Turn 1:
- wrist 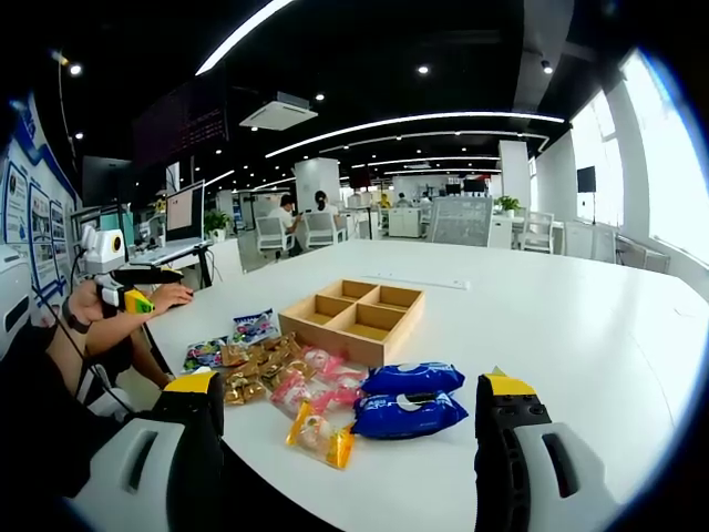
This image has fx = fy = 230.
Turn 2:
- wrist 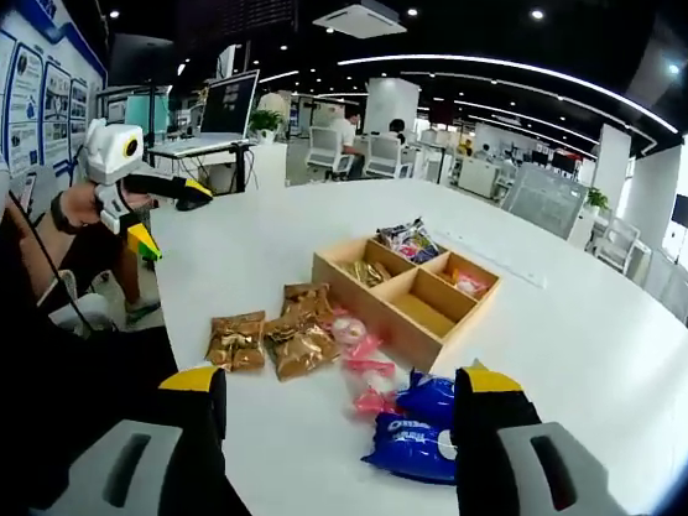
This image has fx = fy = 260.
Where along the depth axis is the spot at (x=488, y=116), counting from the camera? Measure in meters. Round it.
4.7m
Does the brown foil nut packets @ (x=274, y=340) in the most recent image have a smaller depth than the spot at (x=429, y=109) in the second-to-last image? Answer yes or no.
Yes
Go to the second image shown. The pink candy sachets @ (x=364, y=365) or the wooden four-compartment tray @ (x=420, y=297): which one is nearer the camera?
The pink candy sachets
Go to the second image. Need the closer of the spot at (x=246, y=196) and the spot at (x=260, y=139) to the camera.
The spot at (x=246, y=196)
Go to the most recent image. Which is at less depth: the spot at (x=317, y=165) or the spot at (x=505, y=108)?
The spot at (x=317, y=165)
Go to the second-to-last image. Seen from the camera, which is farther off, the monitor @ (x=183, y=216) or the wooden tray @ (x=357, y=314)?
The monitor
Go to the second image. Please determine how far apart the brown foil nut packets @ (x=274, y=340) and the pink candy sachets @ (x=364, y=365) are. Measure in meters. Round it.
0.1m
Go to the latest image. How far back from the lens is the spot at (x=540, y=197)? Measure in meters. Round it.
1.1m
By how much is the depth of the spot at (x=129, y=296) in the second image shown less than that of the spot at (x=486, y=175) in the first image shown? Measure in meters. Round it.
4.0m
